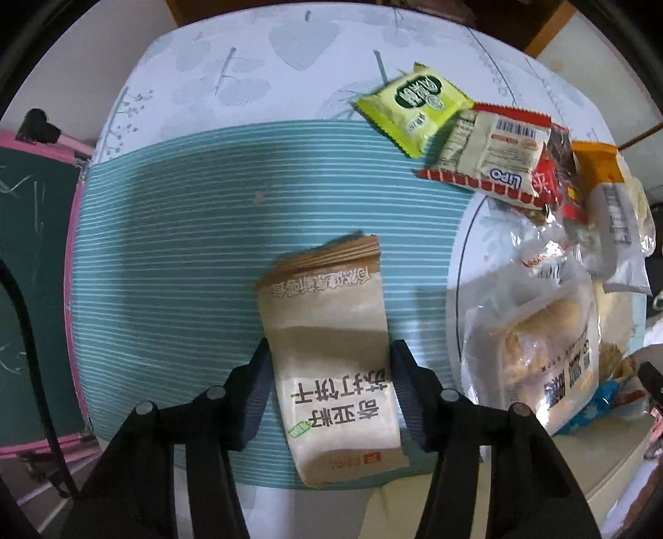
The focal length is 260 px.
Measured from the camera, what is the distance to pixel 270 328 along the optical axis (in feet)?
0.374

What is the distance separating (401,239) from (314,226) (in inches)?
2.08

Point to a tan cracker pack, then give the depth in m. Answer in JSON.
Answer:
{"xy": [332, 365], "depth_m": 0.116}

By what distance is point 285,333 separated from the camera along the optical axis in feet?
0.371

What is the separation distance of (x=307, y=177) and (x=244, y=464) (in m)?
0.200

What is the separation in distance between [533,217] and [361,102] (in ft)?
0.473

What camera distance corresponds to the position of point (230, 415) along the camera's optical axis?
0.222 ft

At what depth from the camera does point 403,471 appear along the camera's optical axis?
0.140 meters

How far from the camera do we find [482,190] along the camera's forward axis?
5.02 inches

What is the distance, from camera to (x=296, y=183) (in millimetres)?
147

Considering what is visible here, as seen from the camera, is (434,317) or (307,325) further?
(434,317)

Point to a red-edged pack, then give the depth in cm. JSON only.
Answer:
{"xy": [493, 154], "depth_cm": 12.4}

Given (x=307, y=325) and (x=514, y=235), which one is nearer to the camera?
(x=307, y=325)

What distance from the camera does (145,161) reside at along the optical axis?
14.1 centimetres

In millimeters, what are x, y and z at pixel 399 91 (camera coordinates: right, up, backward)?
(50, 135, -140)

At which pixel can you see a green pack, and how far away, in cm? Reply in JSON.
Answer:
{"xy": [410, 108], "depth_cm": 13.9}

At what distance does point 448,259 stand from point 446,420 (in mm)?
109

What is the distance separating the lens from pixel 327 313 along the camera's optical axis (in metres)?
0.114

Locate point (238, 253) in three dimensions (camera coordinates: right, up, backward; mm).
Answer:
(-54, 17, -144)

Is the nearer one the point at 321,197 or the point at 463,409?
the point at 463,409

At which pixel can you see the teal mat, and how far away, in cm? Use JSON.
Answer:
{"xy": [166, 249], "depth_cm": 14.1}

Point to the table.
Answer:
[249, 62]
